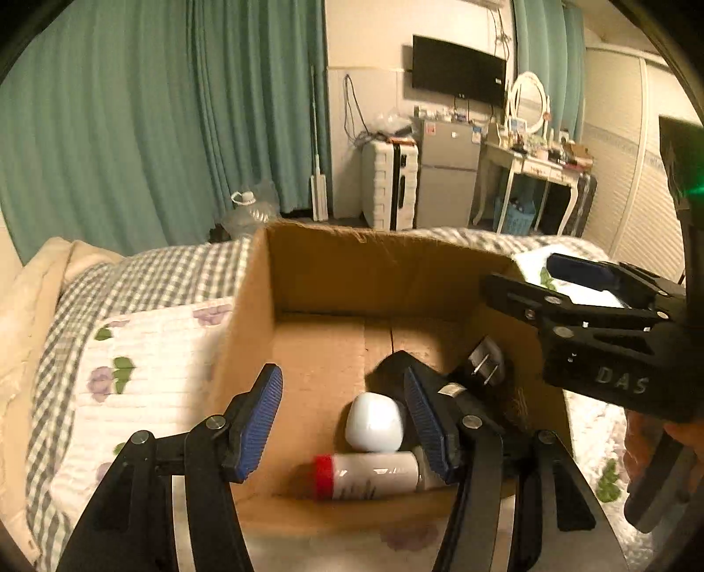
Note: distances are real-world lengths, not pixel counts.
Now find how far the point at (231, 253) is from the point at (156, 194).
About 1.195 metres
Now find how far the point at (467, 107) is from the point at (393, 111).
About 0.565 metres
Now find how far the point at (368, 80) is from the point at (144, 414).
About 2.009 metres
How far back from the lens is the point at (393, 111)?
About 1.499 metres
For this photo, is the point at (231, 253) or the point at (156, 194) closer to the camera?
The point at (231, 253)
